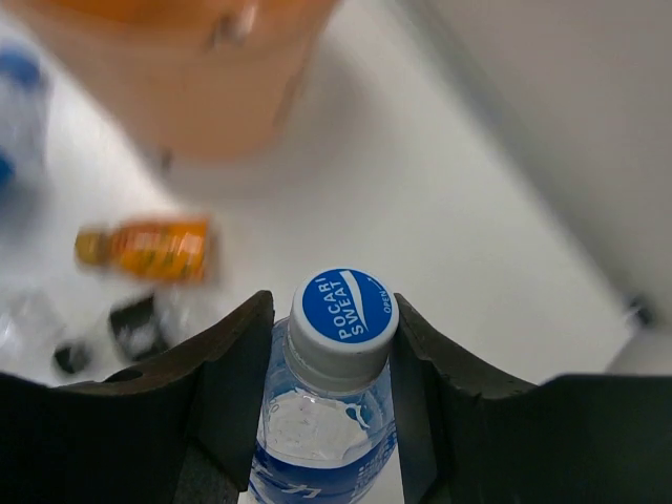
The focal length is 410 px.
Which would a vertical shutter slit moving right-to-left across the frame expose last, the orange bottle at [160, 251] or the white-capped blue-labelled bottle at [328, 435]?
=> The orange bottle.
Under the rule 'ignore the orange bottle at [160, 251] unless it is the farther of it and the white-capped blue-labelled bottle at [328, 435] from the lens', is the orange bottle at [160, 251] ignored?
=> No.
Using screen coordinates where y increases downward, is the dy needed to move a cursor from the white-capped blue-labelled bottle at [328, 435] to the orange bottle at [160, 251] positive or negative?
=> Negative.
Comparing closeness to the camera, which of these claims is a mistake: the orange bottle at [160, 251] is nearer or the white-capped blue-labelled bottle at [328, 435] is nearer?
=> The orange bottle is nearer.
